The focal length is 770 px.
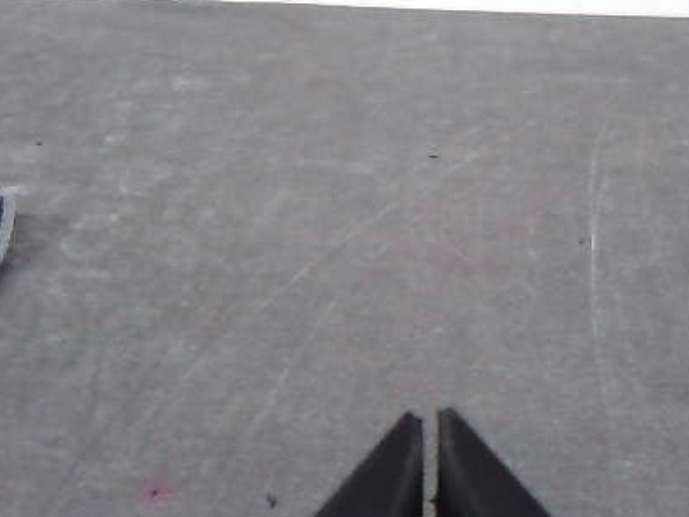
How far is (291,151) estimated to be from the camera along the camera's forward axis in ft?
1.488

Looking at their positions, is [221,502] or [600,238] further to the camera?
[600,238]

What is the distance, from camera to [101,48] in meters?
0.594

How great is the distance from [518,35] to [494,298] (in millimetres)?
365

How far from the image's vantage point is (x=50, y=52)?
1.925ft

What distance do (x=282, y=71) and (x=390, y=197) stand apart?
19.4 cm

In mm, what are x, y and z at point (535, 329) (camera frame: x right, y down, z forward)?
(80, 30, 317)

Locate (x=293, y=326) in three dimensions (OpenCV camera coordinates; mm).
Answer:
(-21, 28, 323)

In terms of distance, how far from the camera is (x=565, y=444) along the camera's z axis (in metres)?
0.265

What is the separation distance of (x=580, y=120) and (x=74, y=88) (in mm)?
332

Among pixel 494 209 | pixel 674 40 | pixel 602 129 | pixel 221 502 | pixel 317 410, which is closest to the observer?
pixel 221 502

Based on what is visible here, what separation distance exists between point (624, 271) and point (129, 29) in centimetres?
44.8

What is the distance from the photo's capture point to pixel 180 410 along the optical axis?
0.285 metres

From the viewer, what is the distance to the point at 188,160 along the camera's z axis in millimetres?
446

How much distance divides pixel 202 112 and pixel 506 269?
0.242 m

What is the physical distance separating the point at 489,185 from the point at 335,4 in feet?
1.108

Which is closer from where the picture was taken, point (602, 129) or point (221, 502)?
point (221, 502)

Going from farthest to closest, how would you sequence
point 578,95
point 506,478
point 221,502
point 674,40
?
point 674,40
point 578,95
point 221,502
point 506,478

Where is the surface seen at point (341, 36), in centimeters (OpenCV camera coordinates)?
(-0.2, -17.8, 62.5)

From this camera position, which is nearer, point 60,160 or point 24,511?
point 24,511

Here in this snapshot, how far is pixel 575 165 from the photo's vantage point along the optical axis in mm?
437

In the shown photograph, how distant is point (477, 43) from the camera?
2.005ft

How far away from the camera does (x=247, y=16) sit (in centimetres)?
66.5
